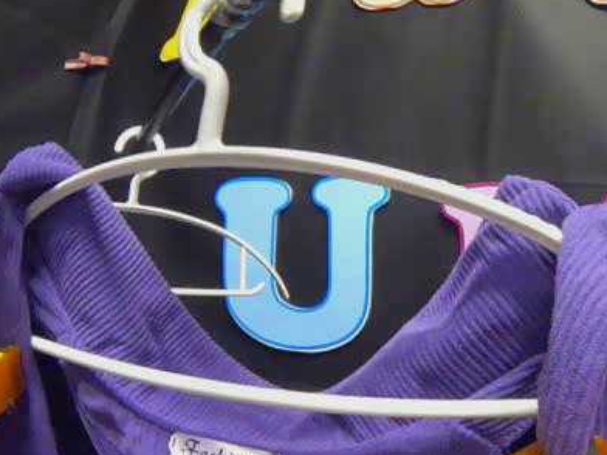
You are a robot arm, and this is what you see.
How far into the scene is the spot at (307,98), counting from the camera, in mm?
roughly 798 mm

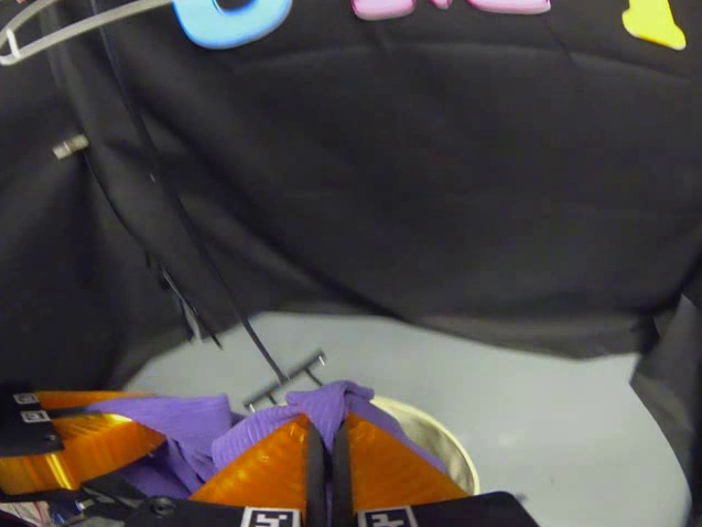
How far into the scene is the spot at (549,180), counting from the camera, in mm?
roughly 579 mm

